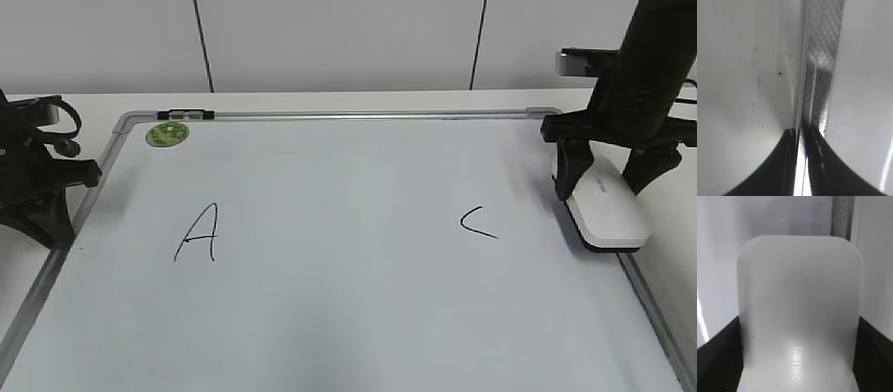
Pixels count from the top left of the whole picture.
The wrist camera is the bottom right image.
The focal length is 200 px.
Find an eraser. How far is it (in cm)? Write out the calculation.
Position in the image: (798, 310)
Edges: (739, 313), (858, 313)
Size in the image = 858 - 739 = 119 px
Real size ≈ 6.0 cm
Distance from the camera = focal length · real size / size in the image = 200 · 6.0 / 119 = 10.1 cm
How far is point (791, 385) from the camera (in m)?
0.107
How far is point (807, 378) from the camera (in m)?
0.106
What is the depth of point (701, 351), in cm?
8.1
